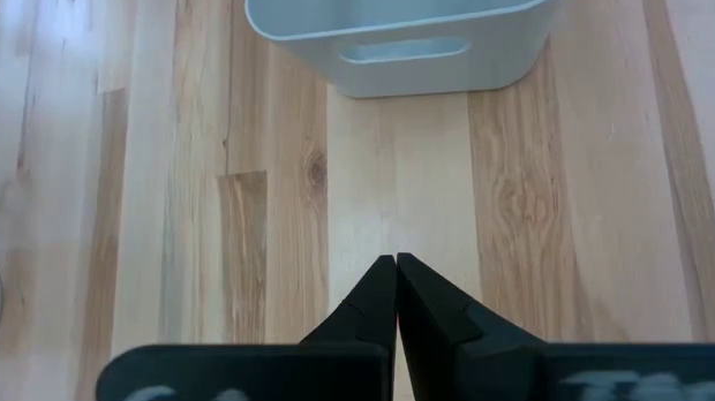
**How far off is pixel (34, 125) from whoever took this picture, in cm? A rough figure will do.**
Close to 33 cm.

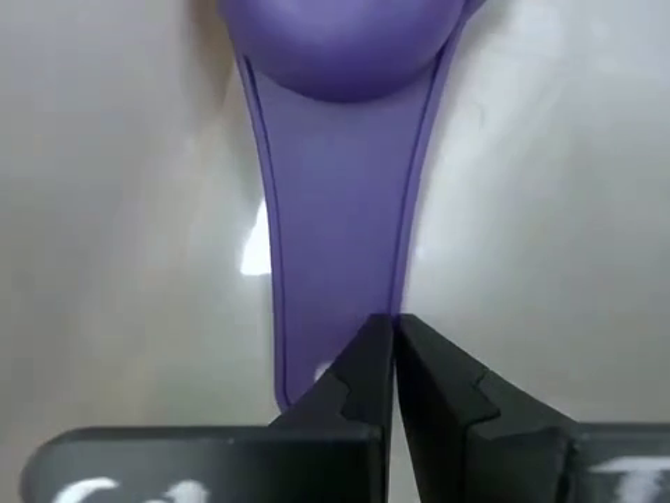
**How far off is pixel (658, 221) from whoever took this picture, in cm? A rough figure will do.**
Close to 8 cm.

